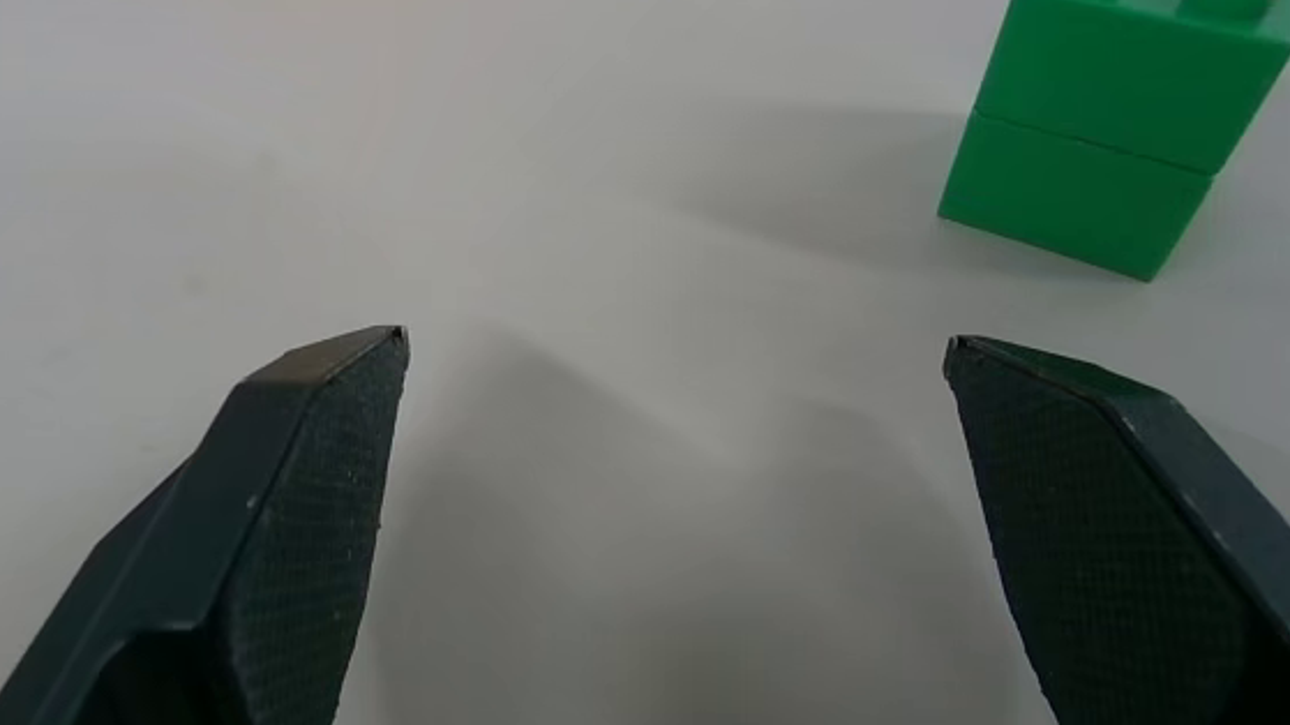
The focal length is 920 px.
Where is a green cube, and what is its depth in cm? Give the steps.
Location: (1095, 204)
Edges: (956, 160), (1181, 229)
Apparent span = sqrt((1181 - 956)^2 + (229 - 160)^2) = 235 px
True span: about 3.2 cm
Depth = focal length * true span / apparent span = 920 * 3.2 / 235 = 12.5 cm
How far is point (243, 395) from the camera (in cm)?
7.2
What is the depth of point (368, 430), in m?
0.09
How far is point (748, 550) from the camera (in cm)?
10.2
